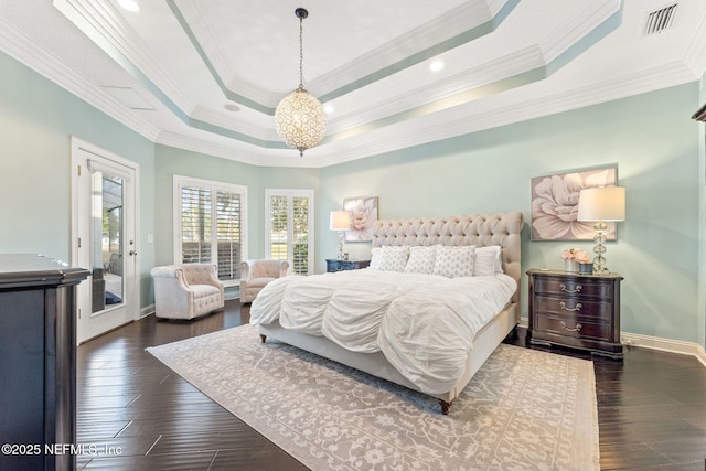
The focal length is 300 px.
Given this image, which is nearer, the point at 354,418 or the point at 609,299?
the point at 354,418

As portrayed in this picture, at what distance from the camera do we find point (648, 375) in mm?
2592

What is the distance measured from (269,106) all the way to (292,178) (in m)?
1.78

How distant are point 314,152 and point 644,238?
16.9 feet

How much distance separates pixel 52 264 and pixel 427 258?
11.9 feet

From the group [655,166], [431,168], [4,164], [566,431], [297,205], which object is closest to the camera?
[566,431]

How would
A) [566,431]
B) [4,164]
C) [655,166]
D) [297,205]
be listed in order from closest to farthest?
[566,431]
[4,164]
[655,166]
[297,205]

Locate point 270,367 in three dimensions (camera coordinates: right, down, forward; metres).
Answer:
(-0.77, 1.25, 2.78)

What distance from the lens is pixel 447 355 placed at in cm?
194

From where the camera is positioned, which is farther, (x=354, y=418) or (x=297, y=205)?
(x=297, y=205)

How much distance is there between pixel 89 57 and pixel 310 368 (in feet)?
12.1

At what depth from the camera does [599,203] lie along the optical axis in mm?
3076

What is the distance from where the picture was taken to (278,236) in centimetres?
640

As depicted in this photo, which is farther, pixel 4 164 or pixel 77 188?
pixel 77 188

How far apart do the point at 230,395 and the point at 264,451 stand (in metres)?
0.74

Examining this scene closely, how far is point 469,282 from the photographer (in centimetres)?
298

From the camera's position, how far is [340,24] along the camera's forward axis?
320cm

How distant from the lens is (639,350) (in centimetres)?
316

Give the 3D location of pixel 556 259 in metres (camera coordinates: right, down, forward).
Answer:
(2.57, 0.31, 3.73)

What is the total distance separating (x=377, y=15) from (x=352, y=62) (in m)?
0.89

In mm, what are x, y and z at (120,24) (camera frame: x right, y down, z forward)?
(-2200, -1996, 2797)

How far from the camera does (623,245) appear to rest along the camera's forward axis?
333cm

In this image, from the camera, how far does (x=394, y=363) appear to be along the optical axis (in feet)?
7.07
